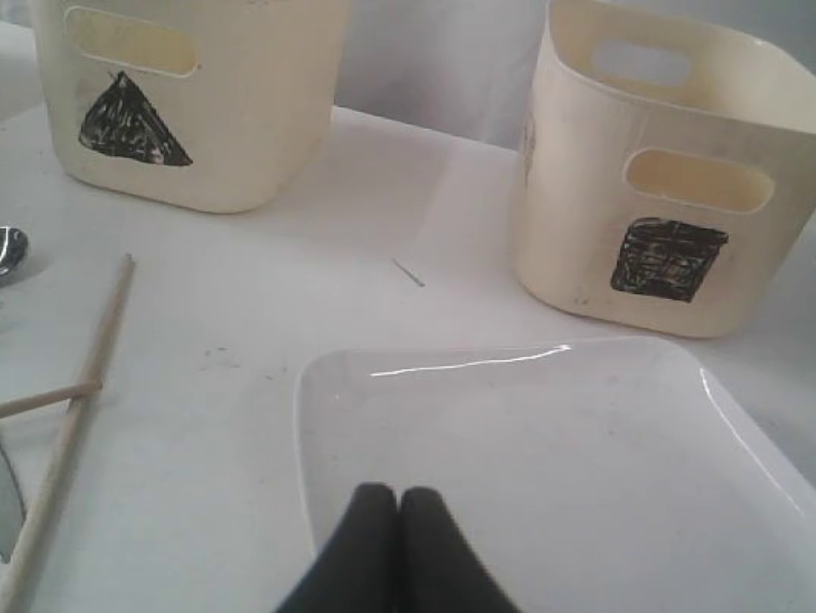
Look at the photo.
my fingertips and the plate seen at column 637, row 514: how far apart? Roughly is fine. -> approx. 10 inches
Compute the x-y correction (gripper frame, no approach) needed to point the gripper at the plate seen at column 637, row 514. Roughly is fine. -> right 4 inches, then down 5 inches
